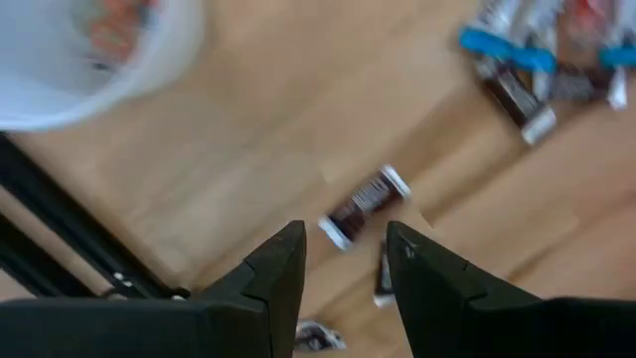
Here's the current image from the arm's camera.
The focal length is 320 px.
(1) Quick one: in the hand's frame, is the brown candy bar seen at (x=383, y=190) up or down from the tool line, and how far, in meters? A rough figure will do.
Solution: 0.05 meters down
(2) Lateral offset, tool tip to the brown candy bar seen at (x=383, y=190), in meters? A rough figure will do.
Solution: 0.04 meters to the right
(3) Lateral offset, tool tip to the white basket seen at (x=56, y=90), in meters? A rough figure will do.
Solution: 0.16 meters to the left
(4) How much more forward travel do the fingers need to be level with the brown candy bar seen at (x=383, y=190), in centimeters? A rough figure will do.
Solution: approximately 17 centimeters
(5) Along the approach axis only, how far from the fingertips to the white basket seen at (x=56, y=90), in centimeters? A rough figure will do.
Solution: approximately 9 centimeters
